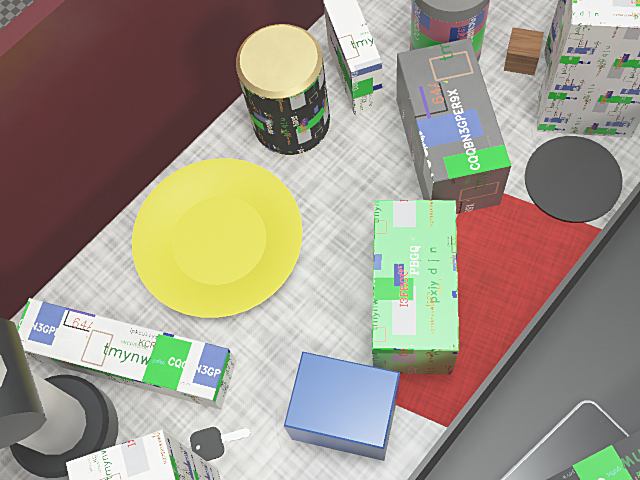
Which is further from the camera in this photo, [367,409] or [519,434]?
[519,434]

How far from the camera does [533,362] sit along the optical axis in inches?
28.44

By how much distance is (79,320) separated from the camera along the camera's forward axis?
0.72 metres

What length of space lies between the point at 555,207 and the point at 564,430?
19.9cm

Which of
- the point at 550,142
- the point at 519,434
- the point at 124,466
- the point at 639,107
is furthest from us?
the point at 550,142

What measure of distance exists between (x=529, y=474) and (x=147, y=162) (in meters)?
0.53

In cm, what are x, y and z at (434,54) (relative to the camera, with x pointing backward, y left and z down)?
(-75.4, -10.0, -16.2)

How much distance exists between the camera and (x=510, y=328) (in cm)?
73.7

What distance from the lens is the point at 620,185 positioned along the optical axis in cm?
77.5

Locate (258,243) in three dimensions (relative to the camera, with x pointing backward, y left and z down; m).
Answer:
(-0.780, 0.056, 0.003)

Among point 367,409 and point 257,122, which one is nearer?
point 367,409

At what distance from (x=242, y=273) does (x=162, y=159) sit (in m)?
0.27

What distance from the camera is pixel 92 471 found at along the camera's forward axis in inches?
20.77

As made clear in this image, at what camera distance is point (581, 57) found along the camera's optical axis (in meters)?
0.69

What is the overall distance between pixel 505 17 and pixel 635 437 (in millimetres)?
430

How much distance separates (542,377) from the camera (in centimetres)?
71.7

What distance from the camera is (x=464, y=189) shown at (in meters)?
0.73

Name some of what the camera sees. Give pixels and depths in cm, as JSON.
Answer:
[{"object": "box", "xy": [451, 126], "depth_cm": 72.6}, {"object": "cube", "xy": [523, 51], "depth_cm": 80.6}]
